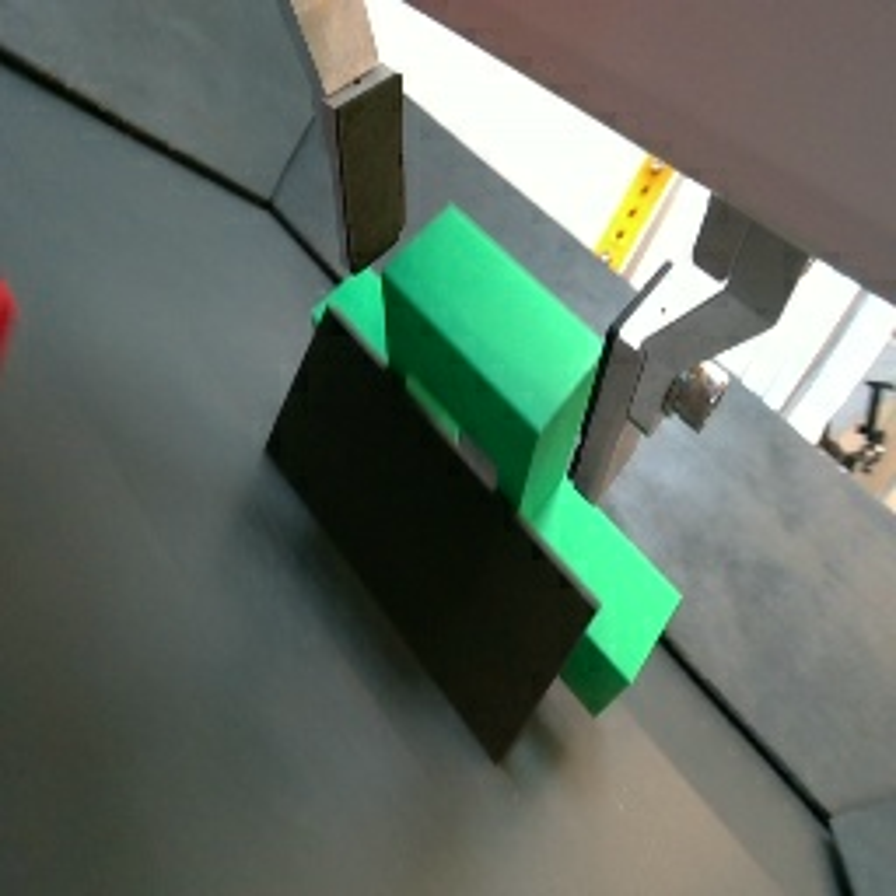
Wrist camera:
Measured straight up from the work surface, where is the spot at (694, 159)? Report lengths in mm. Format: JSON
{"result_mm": 111}

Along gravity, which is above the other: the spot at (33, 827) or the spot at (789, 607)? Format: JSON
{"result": "spot at (789, 607)"}

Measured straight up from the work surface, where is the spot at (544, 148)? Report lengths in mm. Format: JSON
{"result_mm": 197}

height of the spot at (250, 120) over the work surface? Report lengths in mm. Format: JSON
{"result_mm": 44}

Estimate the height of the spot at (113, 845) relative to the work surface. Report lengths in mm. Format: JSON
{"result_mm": 0}

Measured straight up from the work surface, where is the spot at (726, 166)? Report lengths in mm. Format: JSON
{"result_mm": 112}

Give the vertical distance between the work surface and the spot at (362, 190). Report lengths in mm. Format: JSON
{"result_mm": 82}

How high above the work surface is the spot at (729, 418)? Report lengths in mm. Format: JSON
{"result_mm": 119}

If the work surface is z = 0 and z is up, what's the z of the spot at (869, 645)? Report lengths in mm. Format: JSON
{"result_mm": 76}

